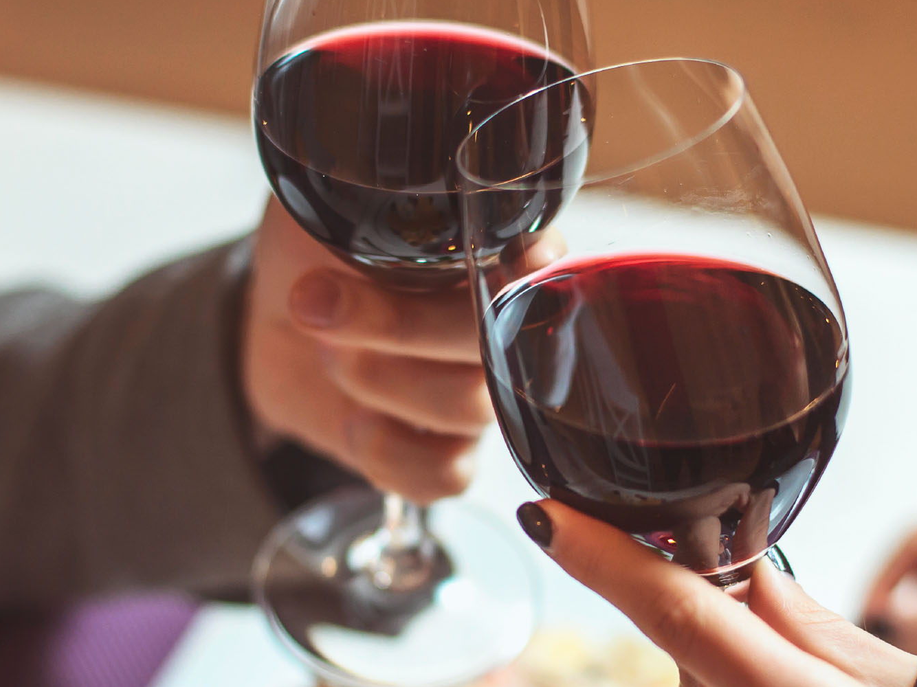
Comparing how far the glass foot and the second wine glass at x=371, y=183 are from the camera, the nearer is the second wine glass.
